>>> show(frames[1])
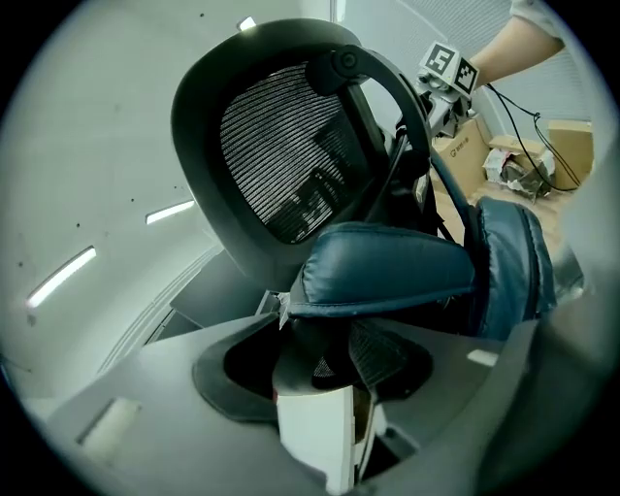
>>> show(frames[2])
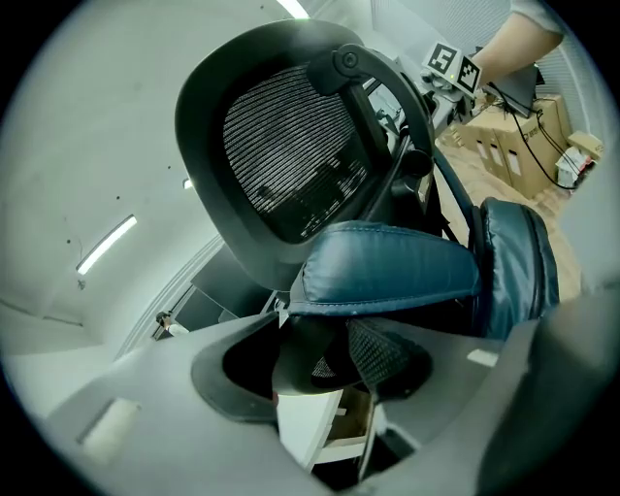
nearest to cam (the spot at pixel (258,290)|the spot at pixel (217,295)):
The spot at pixel (217,295)
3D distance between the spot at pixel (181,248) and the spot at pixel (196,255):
32.0cm
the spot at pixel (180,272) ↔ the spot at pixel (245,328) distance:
331.1cm
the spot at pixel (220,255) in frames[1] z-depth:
64.2cm
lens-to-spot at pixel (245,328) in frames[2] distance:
6.3cm
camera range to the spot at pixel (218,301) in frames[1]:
49.3cm
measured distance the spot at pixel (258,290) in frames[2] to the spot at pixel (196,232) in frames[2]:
301.3cm
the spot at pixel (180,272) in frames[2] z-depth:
226.3cm
